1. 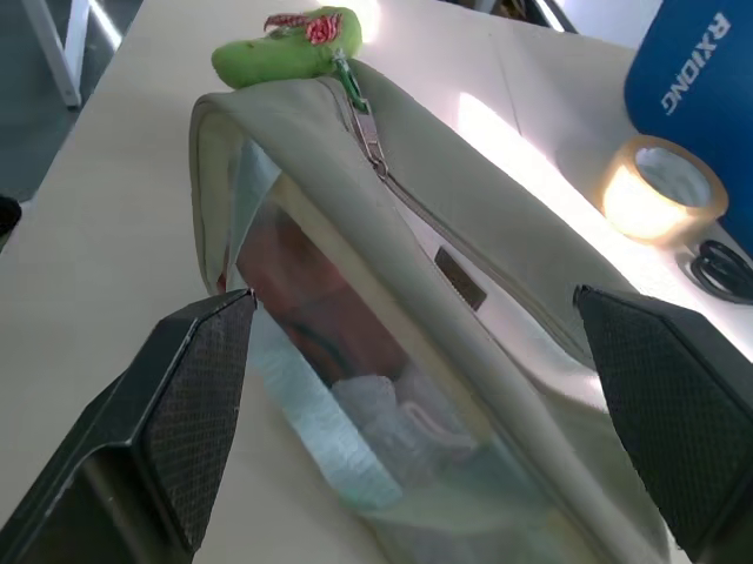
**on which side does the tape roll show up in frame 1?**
right

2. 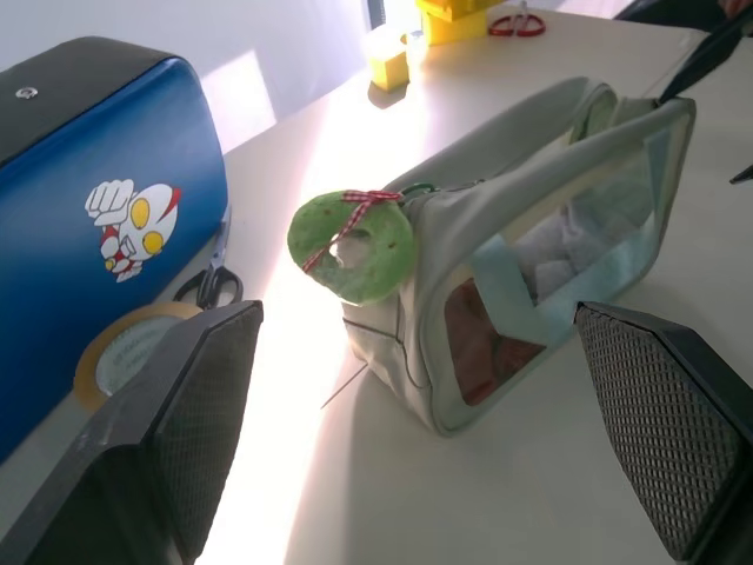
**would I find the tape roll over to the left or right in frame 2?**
left

